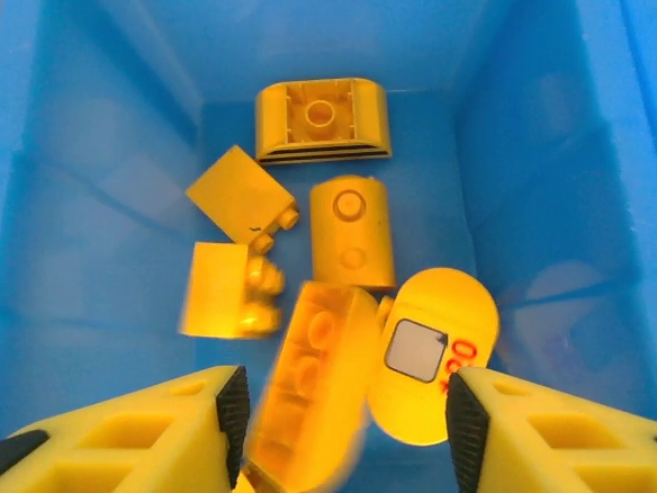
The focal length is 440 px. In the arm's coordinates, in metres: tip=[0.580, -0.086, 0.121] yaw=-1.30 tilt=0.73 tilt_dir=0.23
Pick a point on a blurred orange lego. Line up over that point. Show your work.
Blurred orange lego: at (308, 385)
Spot straight below the gripper: (344, 376)
Gap right in the picture ≈ -0.011 m
Gap up in the picture ≈ -0.002 m
Picture right, in the arm's axes = (cos(yaw), sin(yaw)) = (cos(-1.30), sin(-1.30)) = (0.267, -0.964)
Picture up, in the arm's axes = (-sin(yaw), cos(yaw)) = (0.964, 0.267)
Move = gap right × picture right + gap up × picture up = -0.011 × (0.267, -0.964) + (-0.002) × (0.964, 0.267) = (-0.005, 0.010) m
Target = tip + move = (0.580, -0.086) + (-0.005, 0.010) = (0.575, -0.076) m
Length of the move = √((-0.005)² + 0.010²) = 0.011 m
Already lined up (within 0.02 m)? 0.011 < 0.02, so yes
